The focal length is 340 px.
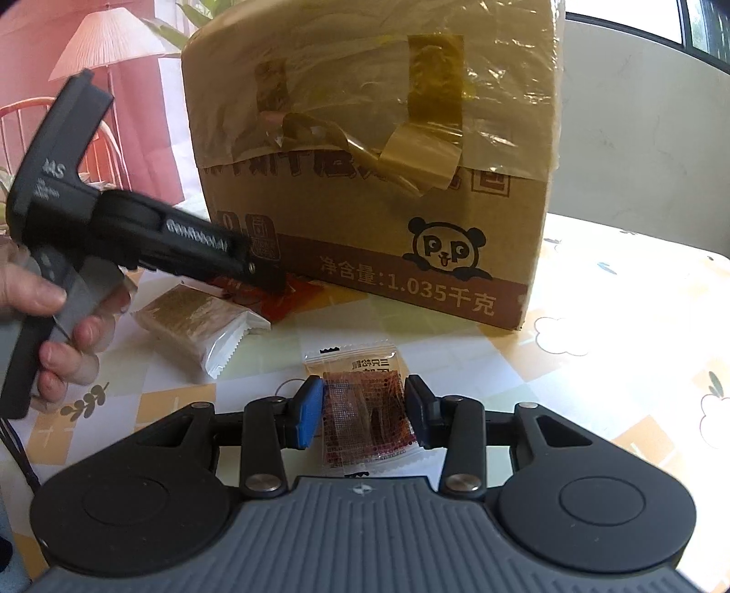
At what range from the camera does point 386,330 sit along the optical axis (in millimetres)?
214

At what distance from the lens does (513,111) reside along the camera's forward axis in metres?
0.131

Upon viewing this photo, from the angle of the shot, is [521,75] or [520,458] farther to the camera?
[521,75]

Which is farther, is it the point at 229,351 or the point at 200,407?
the point at 229,351

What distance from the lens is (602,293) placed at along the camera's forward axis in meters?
0.225

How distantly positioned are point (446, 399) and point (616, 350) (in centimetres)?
15.9

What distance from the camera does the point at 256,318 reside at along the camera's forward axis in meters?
0.213

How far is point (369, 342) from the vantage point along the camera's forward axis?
20.6cm

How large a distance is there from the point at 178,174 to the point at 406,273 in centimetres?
58.1

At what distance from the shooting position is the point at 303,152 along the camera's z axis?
20.5 cm

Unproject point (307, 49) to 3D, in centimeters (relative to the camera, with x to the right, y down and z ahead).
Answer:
(-3.3, -15.0, 15.9)

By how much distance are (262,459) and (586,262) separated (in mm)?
312

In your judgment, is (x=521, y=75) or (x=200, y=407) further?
(x=521, y=75)

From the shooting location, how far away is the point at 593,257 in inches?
10.75

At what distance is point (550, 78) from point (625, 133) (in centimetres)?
136.1

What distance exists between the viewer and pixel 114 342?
224mm

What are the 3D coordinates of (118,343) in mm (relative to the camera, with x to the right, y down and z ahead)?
(-198, 33, 222)
